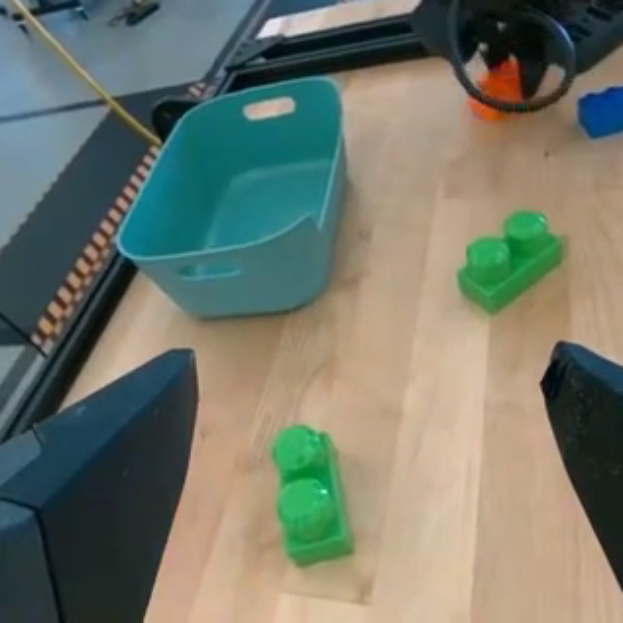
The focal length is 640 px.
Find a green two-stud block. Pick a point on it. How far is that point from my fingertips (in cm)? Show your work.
Where the fingertips would meet: pixel (372, 386), depth ≈ 11.0 cm
Green two-stud block: pixel (315, 523), depth ≈ 30.9 cm
Forward = object depth − fingertip depth = 30.9 − 11.0 = 19.9 cm
Right of the fingertips ≈ -0.9 cm
Down from the fingertips ≈ 10.2 cm
Total distance = √(forward² + right² + down²) = √(19.9² + (-0.9)² + 10.2²) = 22.4 cm
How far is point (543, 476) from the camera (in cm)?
31.9
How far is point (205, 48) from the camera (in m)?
3.236
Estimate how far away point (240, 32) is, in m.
3.230
